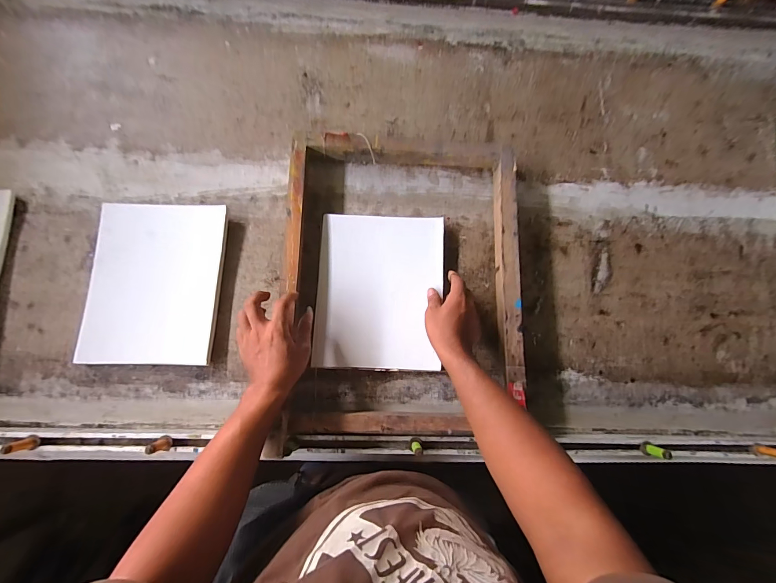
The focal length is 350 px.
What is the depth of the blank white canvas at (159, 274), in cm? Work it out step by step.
Edge pixels: (150, 204), (150, 365)
Real size ≈ 27.3 cm
Apparent size = 365 - 204 = 161 px
Depth = focal length · real size / apparent size = 350 · 27.3 / 161 = 59.3 cm
